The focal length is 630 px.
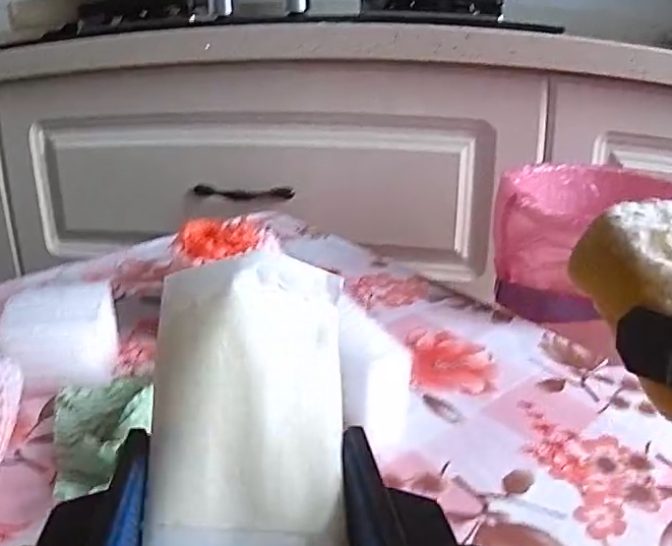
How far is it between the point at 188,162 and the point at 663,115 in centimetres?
60.4

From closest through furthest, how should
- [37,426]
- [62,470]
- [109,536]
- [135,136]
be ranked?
[109,536]
[62,470]
[37,426]
[135,136]

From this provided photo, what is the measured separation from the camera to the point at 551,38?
2.092 ft

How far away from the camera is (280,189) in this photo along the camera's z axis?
2.572 ft

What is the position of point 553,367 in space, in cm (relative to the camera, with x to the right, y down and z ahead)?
(14.9, 6.2, 40.6)

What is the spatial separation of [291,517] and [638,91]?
2.365 feet

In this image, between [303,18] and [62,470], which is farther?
[303,18]

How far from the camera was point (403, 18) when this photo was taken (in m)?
0.734

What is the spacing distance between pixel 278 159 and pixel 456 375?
453mm

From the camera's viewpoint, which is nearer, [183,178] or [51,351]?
[51,351]

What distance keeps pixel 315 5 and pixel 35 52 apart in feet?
2.187

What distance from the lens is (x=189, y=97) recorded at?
75.2 centimetres

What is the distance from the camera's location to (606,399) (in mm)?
371

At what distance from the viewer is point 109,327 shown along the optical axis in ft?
1.255

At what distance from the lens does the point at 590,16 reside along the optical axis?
3.749 feet

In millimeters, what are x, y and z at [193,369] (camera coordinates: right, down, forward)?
(-27, 18, 115)

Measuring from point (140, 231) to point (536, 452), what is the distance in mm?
663

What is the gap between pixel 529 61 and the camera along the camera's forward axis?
2.142 feet

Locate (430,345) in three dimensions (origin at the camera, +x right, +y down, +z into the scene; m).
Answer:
(0.066, 0.050, 0.433)

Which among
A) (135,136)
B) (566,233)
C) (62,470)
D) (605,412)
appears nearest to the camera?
(62,470)

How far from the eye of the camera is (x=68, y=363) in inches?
13.88

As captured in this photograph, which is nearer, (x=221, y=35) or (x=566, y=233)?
(x=566, y=233)

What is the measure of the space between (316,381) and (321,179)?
0.669 m
